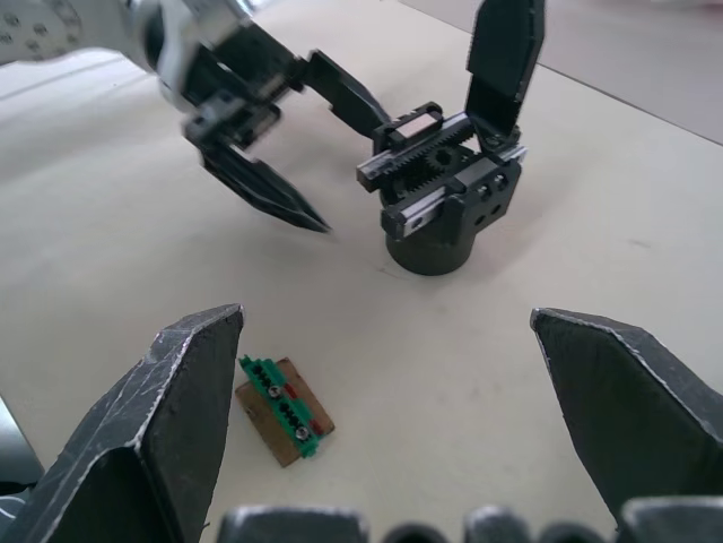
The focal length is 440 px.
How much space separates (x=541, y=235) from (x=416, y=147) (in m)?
0.094

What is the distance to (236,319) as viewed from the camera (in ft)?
0.343

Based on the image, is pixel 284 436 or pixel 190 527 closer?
pixel 190 527

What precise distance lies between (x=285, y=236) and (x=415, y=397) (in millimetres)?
112

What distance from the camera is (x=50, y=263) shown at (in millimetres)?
240

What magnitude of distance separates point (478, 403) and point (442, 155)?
110mm

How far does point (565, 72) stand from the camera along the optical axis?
339 millimetres

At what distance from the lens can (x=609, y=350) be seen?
0.077m

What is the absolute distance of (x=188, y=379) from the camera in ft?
0.233

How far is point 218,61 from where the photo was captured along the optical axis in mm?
222

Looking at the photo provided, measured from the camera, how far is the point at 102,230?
25.3 cm

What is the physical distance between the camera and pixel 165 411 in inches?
2.51

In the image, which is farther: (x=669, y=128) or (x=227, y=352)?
(x=669, y=128)

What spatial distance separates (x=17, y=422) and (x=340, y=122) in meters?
0.239

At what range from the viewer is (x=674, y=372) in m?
0.068

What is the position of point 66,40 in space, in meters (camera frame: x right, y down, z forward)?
(-0.151, -0.116, 0.226)

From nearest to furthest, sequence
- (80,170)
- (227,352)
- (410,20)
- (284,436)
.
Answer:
(227,352) < (284,436) < (80,170) < (410,20)

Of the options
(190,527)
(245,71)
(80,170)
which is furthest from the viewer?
(80,170)

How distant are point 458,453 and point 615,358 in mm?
117

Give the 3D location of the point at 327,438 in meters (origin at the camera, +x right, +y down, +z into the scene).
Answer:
(-0.013, 0.070, 0.180)

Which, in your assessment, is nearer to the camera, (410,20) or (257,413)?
(257,413)

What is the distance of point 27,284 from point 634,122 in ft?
1.261

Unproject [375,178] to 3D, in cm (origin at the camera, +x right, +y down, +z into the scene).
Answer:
(0.7, -3.8, 19.3)
